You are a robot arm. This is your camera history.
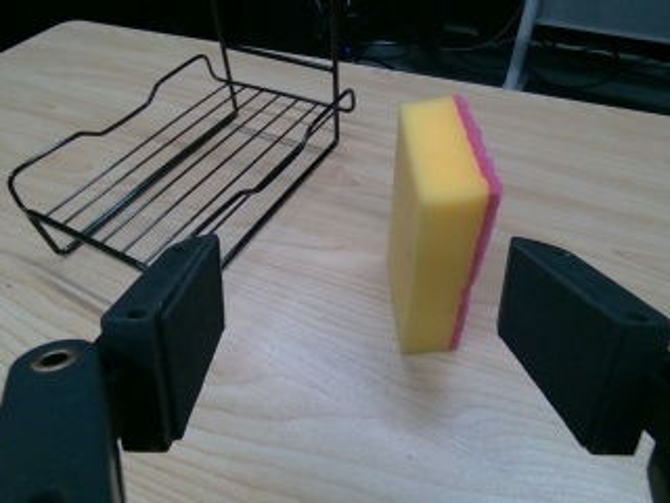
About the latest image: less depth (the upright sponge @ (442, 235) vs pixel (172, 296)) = pixel (172, 296)
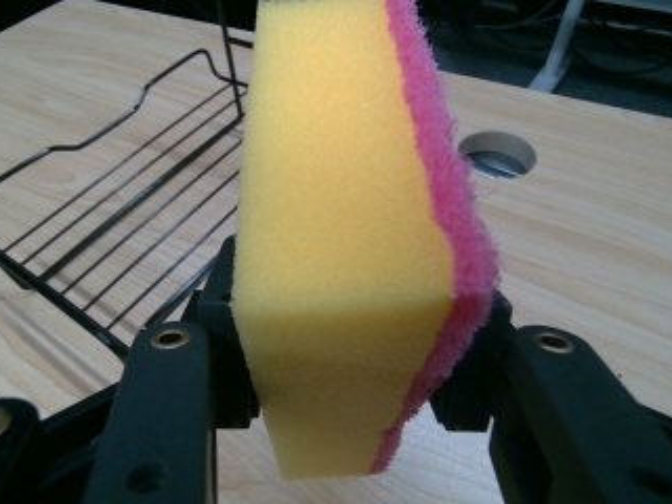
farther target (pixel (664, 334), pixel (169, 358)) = pixel (664, 334)
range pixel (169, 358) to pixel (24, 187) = 12.9 in
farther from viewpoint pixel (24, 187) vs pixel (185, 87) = pixel (185, 87)
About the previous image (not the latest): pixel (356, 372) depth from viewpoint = 9.4 in
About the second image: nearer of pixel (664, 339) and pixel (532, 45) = pixel (664, 339)
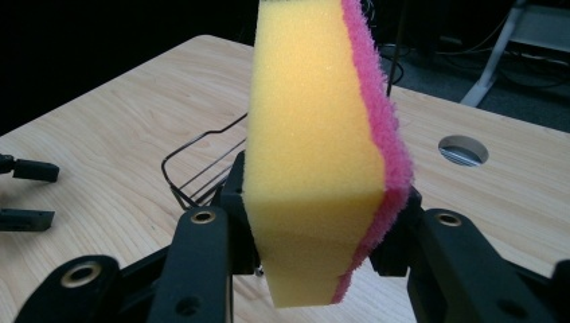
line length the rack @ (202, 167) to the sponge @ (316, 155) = 12.5 in
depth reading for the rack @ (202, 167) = 13.6 in
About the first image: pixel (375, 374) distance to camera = 9.3 in
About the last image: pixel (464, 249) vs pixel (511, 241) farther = pixel (511, 241)
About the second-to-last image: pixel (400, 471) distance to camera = 7.5 in
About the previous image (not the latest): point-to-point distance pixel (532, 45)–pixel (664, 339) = 68.0 in
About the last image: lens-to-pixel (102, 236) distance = 11.6 in
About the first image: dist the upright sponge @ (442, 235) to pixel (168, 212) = 9.0 in
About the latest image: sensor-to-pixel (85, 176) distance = 14.0 in
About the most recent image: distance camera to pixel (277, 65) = 2.3 in
